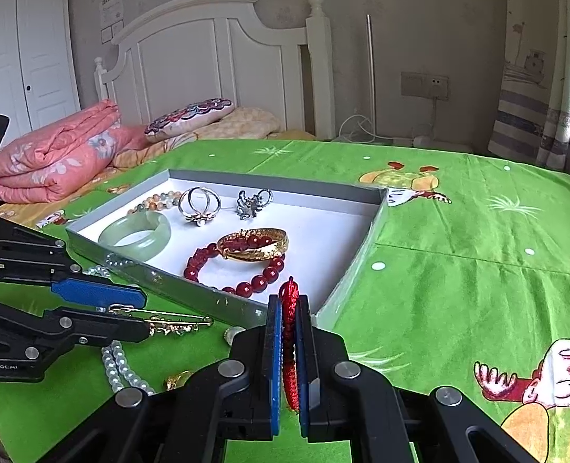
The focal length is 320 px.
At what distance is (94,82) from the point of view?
1.81 meters

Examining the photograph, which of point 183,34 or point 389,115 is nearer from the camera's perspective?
point 389,115

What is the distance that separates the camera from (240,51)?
1.22m

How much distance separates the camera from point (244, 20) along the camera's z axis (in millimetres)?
1140

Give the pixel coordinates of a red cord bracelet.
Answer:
(292, 352)

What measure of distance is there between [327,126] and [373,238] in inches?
41.51

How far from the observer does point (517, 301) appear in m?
0.18

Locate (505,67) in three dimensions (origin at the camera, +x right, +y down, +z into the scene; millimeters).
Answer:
(605, -447, 649)

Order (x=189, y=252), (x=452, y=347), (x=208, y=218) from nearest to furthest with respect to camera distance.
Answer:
(x=452, y=347) < (x=189, y=252) < (x=208, y=218)

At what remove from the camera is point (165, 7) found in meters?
1.22

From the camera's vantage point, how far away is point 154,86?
1.52 m

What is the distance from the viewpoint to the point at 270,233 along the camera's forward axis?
0.28 metres

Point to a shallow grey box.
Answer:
(366, 237)

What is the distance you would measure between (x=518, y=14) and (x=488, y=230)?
2.479 ft

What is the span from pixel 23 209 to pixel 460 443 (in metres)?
1.41

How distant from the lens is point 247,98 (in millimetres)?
1322

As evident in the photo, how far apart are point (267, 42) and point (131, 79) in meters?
0.94

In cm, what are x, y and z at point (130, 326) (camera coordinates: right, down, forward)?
(-8.5, 5.3, 15.8)

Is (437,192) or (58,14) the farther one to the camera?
(58,14)
